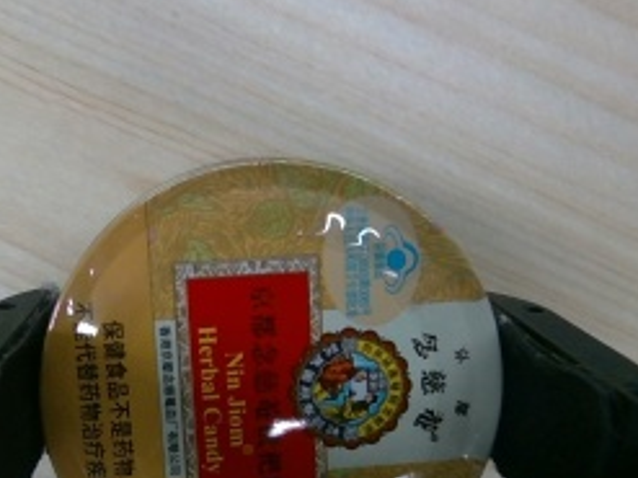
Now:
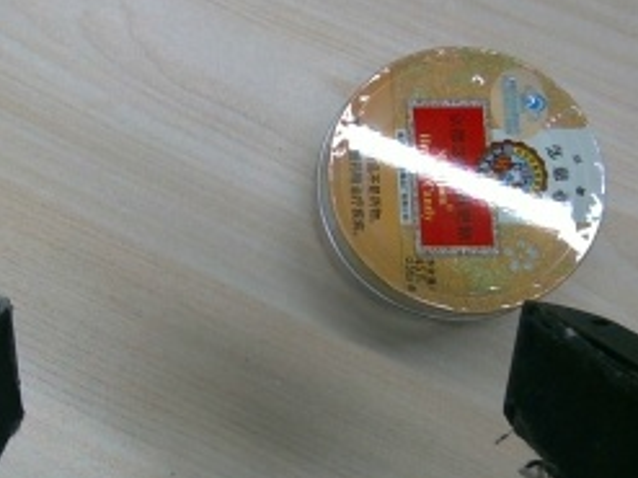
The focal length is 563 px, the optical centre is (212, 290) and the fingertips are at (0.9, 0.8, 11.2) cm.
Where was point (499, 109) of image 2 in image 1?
[337, 275]
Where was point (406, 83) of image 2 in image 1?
[175, 235]
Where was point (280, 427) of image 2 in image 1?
out of view
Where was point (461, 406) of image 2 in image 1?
out of view
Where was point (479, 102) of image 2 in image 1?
[302, 262]
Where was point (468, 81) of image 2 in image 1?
[285, 224]
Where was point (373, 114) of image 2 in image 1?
[114, 299]
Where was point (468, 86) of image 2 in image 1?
[285, 234]
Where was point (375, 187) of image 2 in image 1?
[124, 424]
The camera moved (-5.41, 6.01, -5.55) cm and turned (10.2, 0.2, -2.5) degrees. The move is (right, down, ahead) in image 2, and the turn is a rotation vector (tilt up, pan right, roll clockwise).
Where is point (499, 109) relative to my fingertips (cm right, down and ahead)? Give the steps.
Match in image 1: (337, 275)
Lens distortion: small
With the camera's turn undone = (337, 275) rotated by (-10.2, -0.2, 2.5) degrees = (335, 381)
Shift in y = 381 - 109 = 272 px
Pixels from centre = 381 - 290 = 91 px
Depth = (focal length × move down - pixels from centre × move ahead) / shift = (563 × 6.01 - 91 × (-5.55)) / 272 = (3383.63 - (-505.05)) / 272 = 3888.68 / 272 = 14.3 cm
Right of the camera = (x - centre x) × depth / focal length = (499 - 212) × 14.3 / 563 = 7.3 cm
Down from the camera = (y - centre y) × depth / focal length = (109 - 290) × 14.3 / 563 = -4.6 cm
Offset = (right, down, depth) - fingertips = (7.3, -4.6, 14.3) - (0.9, 0.8, 11.2) = (6.4, -5.4, 3.1) cm
Would the fingertips close on that exact spot? no
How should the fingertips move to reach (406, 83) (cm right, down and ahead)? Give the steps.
Match in image 1: (175, 235)
Lens distortion: small
With the camera's turn undone = (175, 235) rotated by (-10.2, -0.2, 2.5) degrees = (173, 334)
Shift in y = 334 - 83 = 251 px
Pixels from centre = 334 - 290 = 44 px
Depth = (focal length × move down - pixels from centre × move ahead) / shift = (563 × 6.01 - 44 × (-5.55)) / 251 = (3383.63 - (-244.2)) / 251 = 3627.83 / 251 = 14.5 cm
Right of the camera = (x - centre x) × depth / focal length = (406 - 212) × 14.5 / 563 = 5.0 cm
Down from the camera = (y - centre y) × depth / focal length = (83 - 290) × 14.5 / 563 = -5.3 cm
Offset = (right, down, depth) - fingertips = (5.0, -5.3, 14.5) - (0.9, 0.8, 11.2) = (4.1, -6.1, 3.3) cm
Would the fingertips close on that exact spot? no
